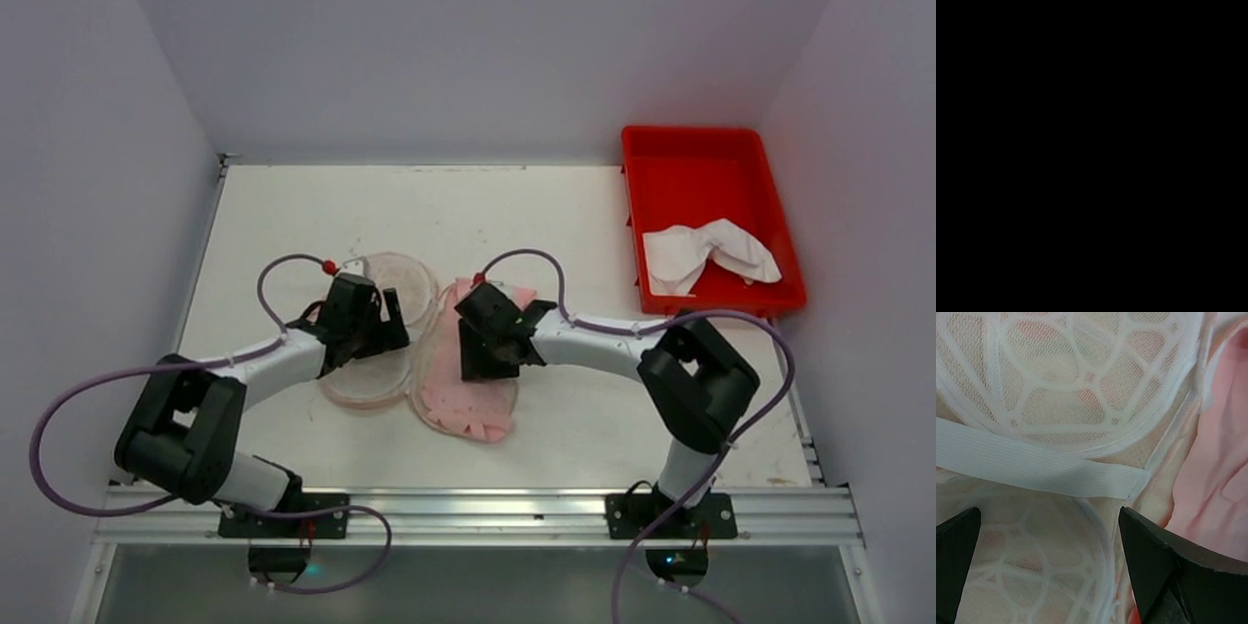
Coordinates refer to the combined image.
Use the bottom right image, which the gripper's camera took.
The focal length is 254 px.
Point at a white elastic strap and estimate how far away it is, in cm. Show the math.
Location: (1024, 465)
Edges: (1021, 487), (1031, 445)
Size in pixels = √((1031 − 1021)² + (487 − 445)²) = 43 px
Real size ≈ 2.6 cm
Depth = focal length × real size / size in pixels = 254 × 2.6 / 43 = 15.4 cm
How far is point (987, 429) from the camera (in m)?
0.142
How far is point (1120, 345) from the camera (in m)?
0.153
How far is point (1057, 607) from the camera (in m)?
0.184
